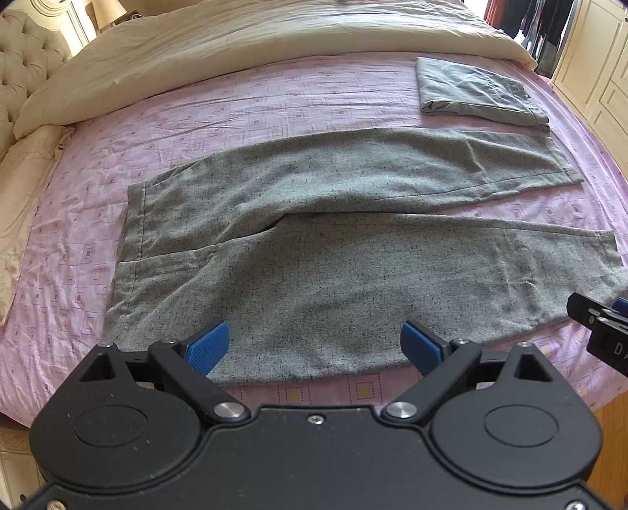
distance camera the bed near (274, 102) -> roughly 54.0 centimetres
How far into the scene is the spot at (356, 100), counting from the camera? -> roughly 52.1 centimetres
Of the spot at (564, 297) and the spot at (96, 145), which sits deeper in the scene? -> the spot at (96, 145)
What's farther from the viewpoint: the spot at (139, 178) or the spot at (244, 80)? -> the spot at (244, 80)
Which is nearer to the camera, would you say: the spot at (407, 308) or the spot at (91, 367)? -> the spot at (91, 367)
